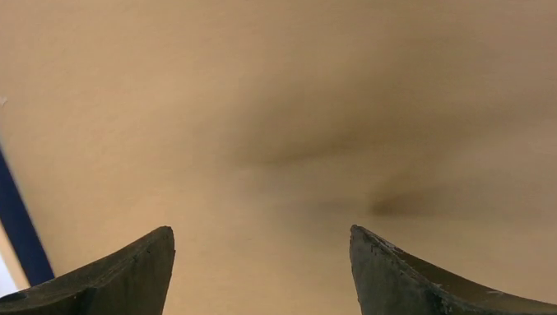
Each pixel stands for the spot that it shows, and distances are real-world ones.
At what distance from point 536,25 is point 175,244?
19.6cm

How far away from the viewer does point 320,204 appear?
0.564ft

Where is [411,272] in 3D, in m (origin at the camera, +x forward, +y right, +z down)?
(0.091, 0.034, 0.029)

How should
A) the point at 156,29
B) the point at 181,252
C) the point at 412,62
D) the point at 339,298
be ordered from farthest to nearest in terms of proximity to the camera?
1. the point at 181,252
2. the point at 339,298
3. the point at 156,29
4. the point at 412,62

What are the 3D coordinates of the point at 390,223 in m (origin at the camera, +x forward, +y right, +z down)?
(0.166, 0.052, 0.031)

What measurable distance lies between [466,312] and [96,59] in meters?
0.19

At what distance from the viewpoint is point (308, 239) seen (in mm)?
181

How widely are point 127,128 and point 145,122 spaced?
0.01m

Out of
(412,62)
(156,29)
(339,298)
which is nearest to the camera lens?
(412,62)

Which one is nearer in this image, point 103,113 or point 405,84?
point 405,84

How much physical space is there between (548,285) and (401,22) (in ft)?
0.42

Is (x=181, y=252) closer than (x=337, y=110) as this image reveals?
No

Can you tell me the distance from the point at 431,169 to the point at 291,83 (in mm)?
69

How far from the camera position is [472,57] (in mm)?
134

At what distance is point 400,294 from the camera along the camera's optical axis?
0.09 metres

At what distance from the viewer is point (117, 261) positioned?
0.319ft

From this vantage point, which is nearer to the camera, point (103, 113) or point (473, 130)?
point (473, 130)

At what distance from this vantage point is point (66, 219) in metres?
0.23

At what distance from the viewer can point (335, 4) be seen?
5.51 inches

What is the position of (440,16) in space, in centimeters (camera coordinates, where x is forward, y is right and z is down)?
(13.2, 5.8, -5.1)

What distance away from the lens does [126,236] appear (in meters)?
0.22

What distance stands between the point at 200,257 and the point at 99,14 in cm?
13.8

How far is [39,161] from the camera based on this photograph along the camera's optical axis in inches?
8.49
